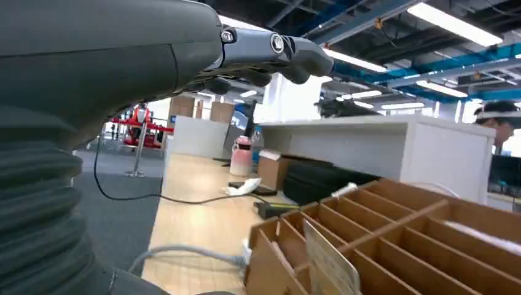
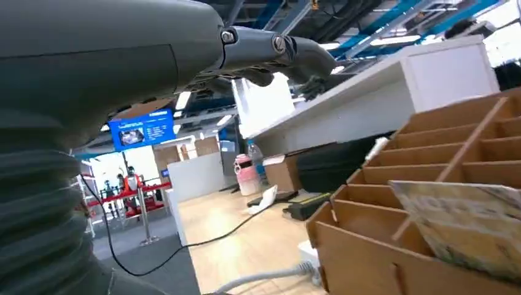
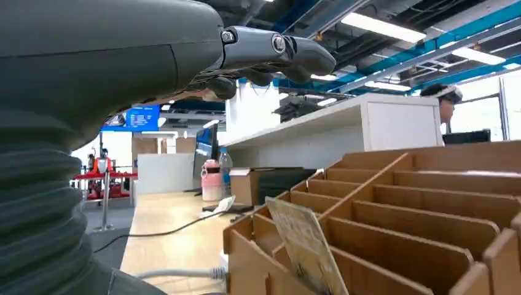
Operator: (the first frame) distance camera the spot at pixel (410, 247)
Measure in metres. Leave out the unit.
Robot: 0.188
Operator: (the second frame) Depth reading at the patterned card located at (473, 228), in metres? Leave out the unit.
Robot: 0.099
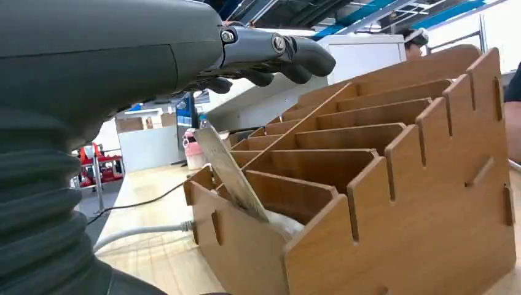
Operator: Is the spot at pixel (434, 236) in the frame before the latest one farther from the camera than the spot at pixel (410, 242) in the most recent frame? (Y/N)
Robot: Y
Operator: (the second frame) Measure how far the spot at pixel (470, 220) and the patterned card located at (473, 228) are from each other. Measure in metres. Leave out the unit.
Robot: 0.004
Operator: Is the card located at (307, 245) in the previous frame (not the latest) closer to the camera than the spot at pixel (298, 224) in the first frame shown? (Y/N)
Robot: Y
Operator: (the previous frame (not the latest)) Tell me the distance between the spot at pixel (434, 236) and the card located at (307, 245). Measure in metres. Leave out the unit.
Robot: 0.073
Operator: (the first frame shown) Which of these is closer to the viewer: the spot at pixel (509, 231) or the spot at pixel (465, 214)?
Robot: spot at pixel (509, 231)
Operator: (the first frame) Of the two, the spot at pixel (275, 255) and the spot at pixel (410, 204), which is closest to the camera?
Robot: spot at pixel (275, 255)
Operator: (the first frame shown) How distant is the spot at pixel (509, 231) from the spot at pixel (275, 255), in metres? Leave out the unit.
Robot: 0.165
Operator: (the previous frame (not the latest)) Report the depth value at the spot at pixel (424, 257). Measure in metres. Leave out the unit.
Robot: 0.117
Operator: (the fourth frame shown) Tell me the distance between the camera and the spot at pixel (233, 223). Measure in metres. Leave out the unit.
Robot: 0.135
